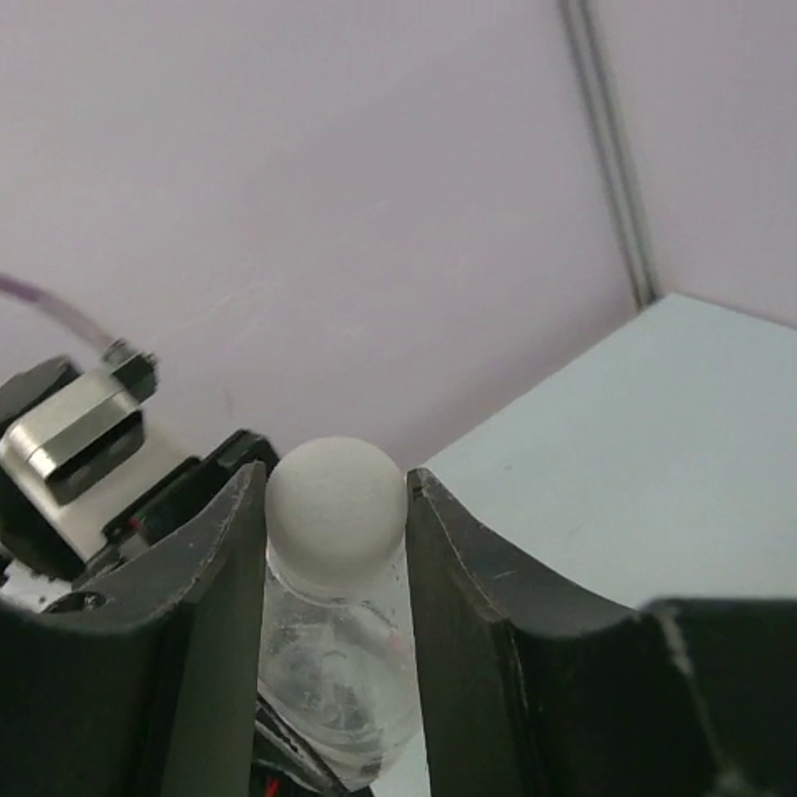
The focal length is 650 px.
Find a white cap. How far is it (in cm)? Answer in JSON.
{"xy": [334, 490], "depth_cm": 13.9}
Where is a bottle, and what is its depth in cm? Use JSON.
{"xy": [346, 530], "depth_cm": 13.6}
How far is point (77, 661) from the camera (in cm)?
4.6
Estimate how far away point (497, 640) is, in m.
0.06
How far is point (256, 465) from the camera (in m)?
0.14
